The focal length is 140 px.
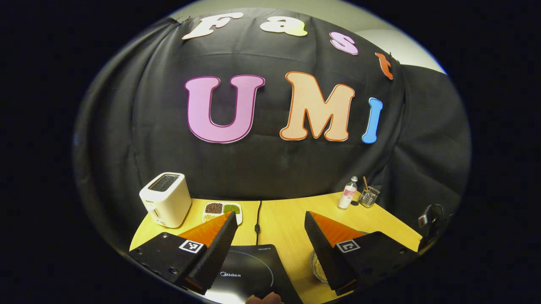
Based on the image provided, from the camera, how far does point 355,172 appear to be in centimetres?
69.8

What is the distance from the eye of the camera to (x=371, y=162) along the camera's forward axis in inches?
28.00

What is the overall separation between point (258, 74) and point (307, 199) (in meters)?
0.681

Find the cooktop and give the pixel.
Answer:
(249, 270)

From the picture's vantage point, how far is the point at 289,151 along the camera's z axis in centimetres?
56.0

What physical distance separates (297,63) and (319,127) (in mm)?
333

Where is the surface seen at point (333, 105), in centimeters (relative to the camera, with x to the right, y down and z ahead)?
(27.7, -25.6, 51.5)

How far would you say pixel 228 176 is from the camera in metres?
0.544

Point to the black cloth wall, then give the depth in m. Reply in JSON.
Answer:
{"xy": [270, 160], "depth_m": 0.557}

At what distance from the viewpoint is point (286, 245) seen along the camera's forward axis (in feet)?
1.153

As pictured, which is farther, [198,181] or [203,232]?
[198,181]

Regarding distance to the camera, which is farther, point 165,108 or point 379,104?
point 379,104

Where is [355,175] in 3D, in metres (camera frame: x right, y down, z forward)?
(0.525, 0.138, 0.710)

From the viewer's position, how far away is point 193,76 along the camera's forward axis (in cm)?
37.6

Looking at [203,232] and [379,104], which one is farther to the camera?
[379,104]

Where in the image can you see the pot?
(318, 266)

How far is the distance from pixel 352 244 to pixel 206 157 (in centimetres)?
54.1

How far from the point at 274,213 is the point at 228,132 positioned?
41.3 cm

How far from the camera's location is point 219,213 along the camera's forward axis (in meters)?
0.456

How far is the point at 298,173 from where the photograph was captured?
23.89 inches
